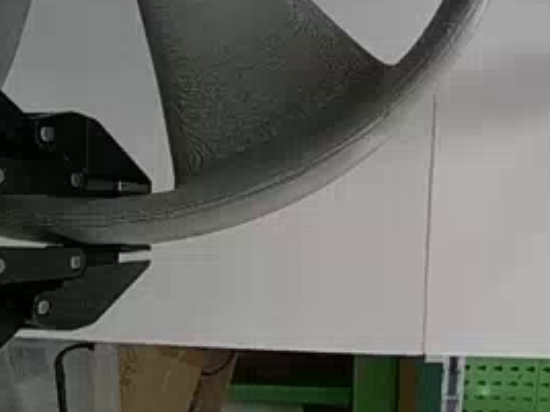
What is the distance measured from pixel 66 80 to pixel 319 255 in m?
0.306

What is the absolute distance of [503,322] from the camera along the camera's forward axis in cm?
41.9

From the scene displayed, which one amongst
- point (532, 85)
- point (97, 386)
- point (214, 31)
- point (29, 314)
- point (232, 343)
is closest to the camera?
point (29, 314)

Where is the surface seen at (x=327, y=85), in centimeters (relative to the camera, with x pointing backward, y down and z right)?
(-15.1, -4.1, 1.8)

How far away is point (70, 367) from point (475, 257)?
70.1 centimetres

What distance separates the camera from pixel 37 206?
5.01 inches

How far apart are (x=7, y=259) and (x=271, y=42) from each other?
0.105m

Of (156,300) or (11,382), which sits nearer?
(156,300)

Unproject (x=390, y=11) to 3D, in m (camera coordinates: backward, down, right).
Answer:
(-0.413, -0.184, 0.110)

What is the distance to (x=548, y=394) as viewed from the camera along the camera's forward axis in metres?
1.183

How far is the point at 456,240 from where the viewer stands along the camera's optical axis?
42.0cm

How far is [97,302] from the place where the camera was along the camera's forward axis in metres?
0.134

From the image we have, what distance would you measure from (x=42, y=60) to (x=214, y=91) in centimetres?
39.7

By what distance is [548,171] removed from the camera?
400 mm

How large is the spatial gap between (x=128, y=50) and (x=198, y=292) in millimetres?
250

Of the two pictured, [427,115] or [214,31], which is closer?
[214,31]

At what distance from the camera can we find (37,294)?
0.116m

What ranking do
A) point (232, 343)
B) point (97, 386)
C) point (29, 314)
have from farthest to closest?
point (97, 386)
point (232, 343)
point (29, 314)

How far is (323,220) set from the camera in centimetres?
43.9

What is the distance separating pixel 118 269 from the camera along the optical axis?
0.457 feet

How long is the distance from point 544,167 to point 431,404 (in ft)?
0.883

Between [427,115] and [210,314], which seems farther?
[210,314]

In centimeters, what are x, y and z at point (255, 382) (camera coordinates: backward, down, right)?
(-117.9, 47.2, -5.0)
